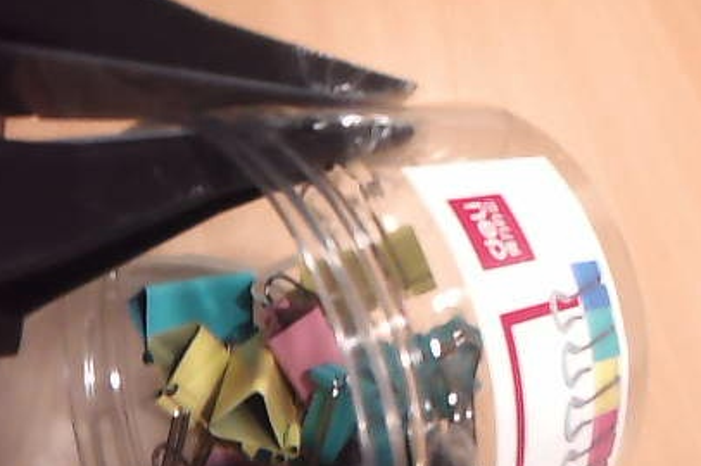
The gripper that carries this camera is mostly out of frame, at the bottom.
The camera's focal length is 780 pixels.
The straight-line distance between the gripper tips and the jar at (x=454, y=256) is 0.06 m.
